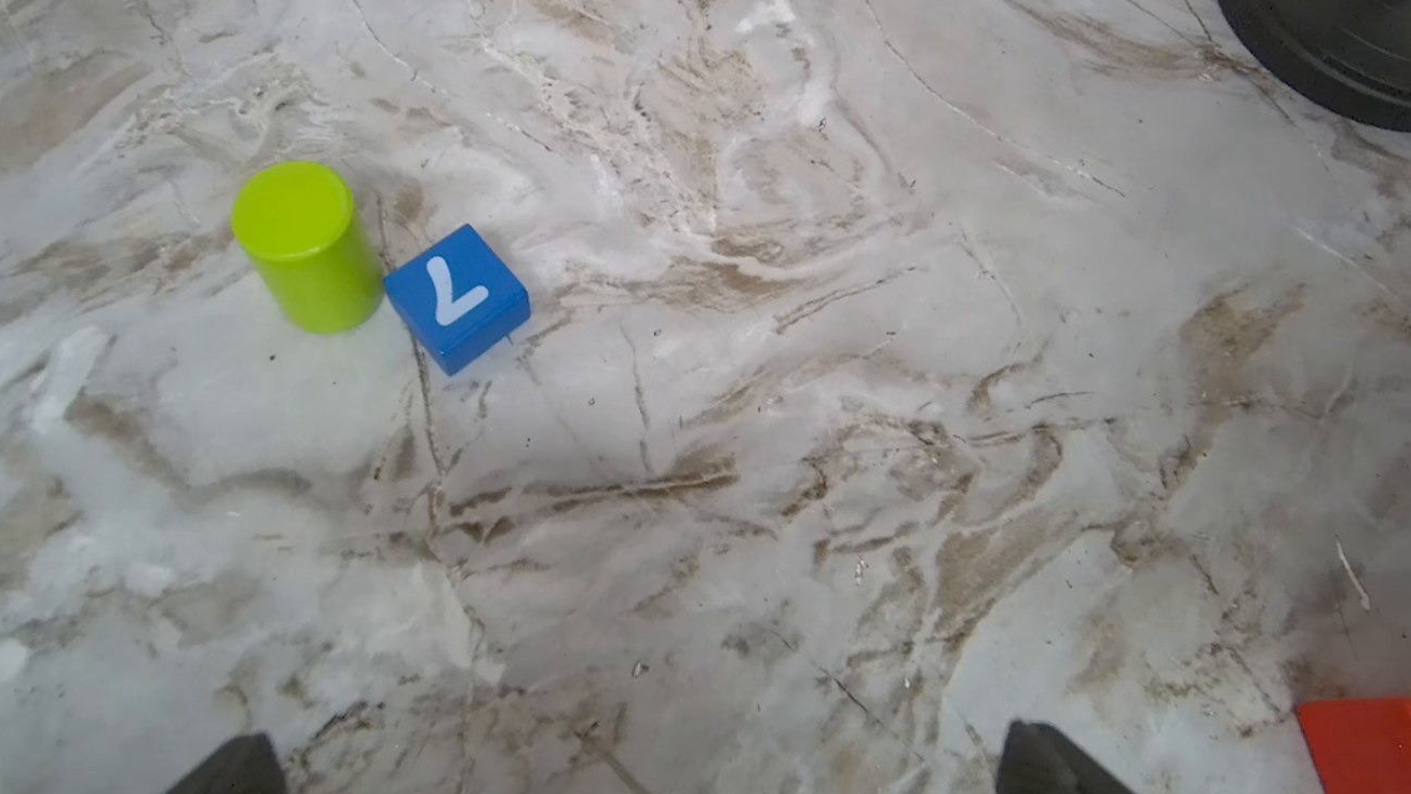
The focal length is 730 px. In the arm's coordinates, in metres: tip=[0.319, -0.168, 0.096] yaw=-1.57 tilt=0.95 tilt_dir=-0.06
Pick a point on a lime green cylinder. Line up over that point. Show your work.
Lime green cylinder: pixel (295, 211)
Where the gripper would land: (605, 781)
Error right in the image ≈ -0.084 m
Error up in the image ≈ 0.121 m
Image right, in the arm's axes = (cos(yaw), sin(yaw)) = (cos(-1.57), sin(-1.57)) = (0.001, -1.000)
Image up, in the arm's axes = (-sin(yaw), cos(yaw)) = (1.000, 0.001)
Move = error right · image right + error up · image up = -0.084 · (0.001, -1.000) + 0.121 · (1.000, 0.001) = (0.121, 0.084) m
New position = tip + move = (0.319, -0.168) + (0.121, 0.084) = (0.440, -0.084) m
Distance to move = √(0.121² + 0.084²) = 0.147 m
Lined up before moving (within 0.02 m)? 0.147 ≥ 0.02, so no
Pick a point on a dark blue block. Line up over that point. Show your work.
Dark blue block: pixel (460, 300)
Where the gripper would land: (605, 781)
Error right in the image ≈ -0.044 m
Error up in the image ≈ 0.112 m
Image right, in the arm's axes = (cos(yaw), sin(yaw)) = (cos(-1.57), sin(-1.57)) = (0.001, -1.000)
Image up, in the arm's axes = (-sin(yaw), cos(yaw)) = (1.000, 0.001)
Move = error right · image right + error up · image up = -0.044 · (0.001, -1.000) + 0.112 · (1.000, 0.001) = (0.112, 0.044) m
New position = tip + move = (0.319, -0.168) + (0.112, 0.044) = (0.431, -0.124) m
Distance to move = √(0.112² + 0.044²) = 0.120 m
Lined up before moving (within 0.02 m)? 0.120 ≥ 0.02, so no
